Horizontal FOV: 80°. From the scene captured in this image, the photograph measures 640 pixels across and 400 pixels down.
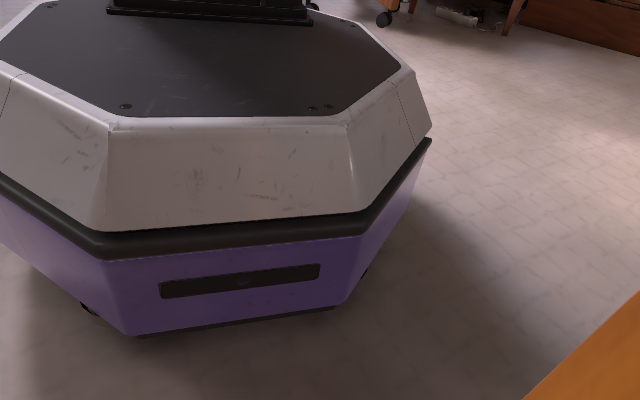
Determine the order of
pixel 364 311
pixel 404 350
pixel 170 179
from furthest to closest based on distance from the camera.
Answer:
pixel 364 311 > pixel 404 350 > pixel 170 179

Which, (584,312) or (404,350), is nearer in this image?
(404,350)

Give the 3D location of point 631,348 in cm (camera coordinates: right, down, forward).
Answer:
(5.5, 2.6, 6.7)

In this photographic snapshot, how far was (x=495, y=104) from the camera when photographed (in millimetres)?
1040

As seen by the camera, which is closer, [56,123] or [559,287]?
[56,123]

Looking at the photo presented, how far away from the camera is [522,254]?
0.585 metres

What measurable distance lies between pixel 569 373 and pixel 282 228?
24.3 cm

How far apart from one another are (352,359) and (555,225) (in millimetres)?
457

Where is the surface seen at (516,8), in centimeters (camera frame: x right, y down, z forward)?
(81.7, -79.6, 158.0)

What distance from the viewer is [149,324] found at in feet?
1.124

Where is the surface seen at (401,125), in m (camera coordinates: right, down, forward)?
(0.085, -0.078, 0.396)

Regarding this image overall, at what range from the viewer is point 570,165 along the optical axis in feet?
2.709

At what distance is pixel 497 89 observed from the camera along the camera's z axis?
1132mm

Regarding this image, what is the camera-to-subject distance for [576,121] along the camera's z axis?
102.0 centimetres

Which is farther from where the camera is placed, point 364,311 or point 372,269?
point 372,269

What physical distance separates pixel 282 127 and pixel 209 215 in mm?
88

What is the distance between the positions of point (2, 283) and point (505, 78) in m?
1.330

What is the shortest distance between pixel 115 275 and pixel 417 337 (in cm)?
33.2

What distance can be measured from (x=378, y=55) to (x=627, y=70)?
1.565m

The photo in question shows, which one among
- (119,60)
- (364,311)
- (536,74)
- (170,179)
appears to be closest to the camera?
(170,179)

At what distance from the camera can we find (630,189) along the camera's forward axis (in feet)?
2.557

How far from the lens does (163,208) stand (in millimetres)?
279

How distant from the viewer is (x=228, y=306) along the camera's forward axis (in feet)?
1.166
